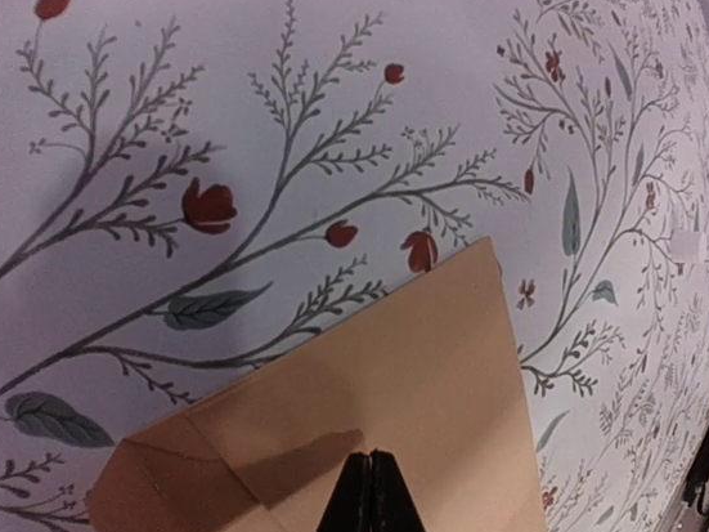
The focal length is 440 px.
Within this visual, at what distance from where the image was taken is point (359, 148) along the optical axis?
0.336 ft

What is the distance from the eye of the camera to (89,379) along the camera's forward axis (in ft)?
0.244

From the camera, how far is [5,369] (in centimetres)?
6.5

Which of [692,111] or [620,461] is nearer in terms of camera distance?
[620,461]

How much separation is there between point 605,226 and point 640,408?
0.418ft

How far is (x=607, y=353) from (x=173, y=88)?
7.86 inches

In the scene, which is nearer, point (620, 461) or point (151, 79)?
point (151, 79)

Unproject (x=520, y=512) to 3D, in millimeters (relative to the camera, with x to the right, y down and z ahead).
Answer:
(67, 102, 152)

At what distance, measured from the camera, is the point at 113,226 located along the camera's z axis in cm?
7.6

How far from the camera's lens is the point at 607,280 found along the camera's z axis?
17.2cm

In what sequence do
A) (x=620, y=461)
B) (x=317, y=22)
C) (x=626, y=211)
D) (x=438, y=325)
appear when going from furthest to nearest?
(x=620, y=461) → (x=626, y=211) → (x=438, y=325) → (x=317, y=22)

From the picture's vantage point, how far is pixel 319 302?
0.328 feet

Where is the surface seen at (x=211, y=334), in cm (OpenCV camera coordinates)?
(-3.0, 1.4, 8.7)

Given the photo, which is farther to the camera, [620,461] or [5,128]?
[620,461]

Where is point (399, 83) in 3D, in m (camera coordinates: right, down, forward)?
(0.012, -0.047, 0.107)

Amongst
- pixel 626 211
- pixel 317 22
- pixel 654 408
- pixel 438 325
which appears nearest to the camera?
pixel 317 22

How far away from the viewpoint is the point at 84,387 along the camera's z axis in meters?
0.074

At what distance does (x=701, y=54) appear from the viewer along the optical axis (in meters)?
0.278

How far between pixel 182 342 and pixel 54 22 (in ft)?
0.232

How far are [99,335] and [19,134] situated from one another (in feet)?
0.137

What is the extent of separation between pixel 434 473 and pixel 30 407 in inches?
4.31

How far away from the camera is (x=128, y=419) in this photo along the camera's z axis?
0.259 feet
